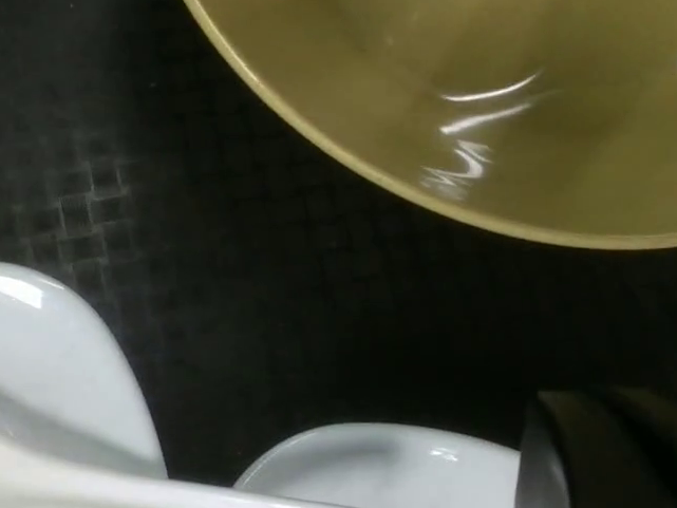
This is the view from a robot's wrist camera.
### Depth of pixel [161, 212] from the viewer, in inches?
Roughly 11.1 in.

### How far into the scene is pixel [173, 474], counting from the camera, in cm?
Roughly 26.2 cm.

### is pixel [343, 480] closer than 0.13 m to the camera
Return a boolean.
False

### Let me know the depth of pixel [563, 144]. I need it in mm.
Roughly 294 mm.

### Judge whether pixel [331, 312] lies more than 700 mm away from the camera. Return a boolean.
False

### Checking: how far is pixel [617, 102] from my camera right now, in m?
Roughly 0.304 m.

